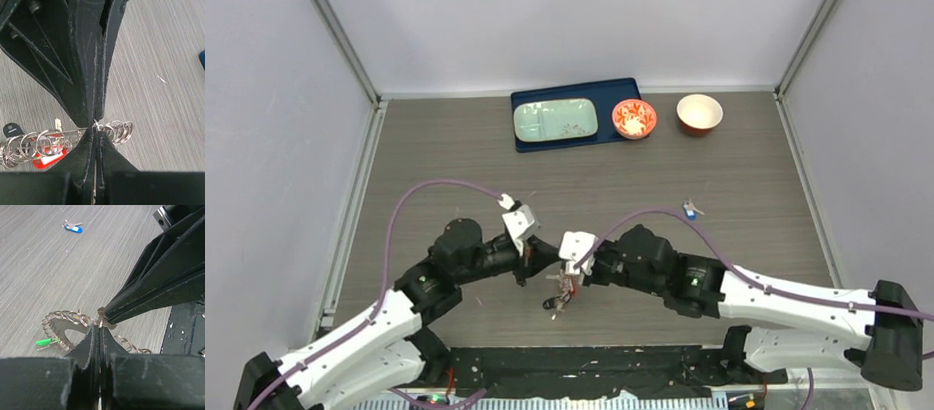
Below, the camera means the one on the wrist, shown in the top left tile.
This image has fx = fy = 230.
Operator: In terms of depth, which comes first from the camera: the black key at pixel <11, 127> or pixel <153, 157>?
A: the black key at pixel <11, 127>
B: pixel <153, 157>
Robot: A
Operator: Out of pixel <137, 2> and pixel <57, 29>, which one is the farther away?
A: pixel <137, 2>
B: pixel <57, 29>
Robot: A
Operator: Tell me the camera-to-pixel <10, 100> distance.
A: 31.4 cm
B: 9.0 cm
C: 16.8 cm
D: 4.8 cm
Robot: A
